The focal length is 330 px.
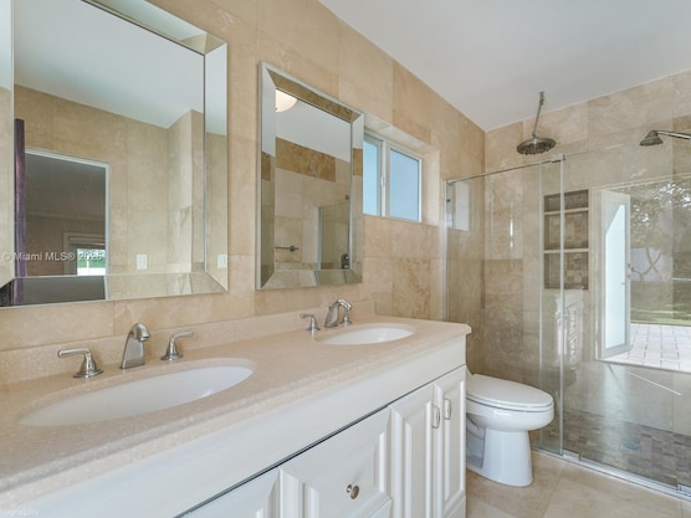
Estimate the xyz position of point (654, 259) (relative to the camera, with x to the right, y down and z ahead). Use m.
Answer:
(2.00, 0.00, 2.20)

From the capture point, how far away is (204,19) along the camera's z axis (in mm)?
1140

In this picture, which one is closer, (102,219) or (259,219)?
(102,219)

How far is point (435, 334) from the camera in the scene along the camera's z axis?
4.21 ft

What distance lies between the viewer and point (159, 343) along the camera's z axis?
1.01 metres

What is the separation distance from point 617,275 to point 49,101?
10.1 feet

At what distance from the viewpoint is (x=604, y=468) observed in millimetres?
1936

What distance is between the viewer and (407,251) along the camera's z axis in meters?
2.10

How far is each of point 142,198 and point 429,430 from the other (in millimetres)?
1257

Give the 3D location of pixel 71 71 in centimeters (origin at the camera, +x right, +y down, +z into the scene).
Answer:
(-74, -51, 89)

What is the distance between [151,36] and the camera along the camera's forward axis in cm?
103

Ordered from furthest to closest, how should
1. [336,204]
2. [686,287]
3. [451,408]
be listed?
[686,287] → [336,204] → [451,408]

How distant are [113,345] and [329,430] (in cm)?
64

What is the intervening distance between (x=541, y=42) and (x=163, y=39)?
1.91 meters

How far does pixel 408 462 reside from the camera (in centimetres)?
112

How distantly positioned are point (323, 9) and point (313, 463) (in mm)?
1845

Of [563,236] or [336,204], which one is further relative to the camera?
[563,236]

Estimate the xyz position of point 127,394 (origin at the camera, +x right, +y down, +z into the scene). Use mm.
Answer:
(-546, 339, 831)

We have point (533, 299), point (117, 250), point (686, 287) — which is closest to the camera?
point (117, 250)

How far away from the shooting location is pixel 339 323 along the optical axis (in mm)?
1549

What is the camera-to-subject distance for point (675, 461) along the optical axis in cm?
193

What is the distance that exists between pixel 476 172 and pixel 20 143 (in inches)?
113

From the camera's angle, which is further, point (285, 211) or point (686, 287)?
point (686, 287)
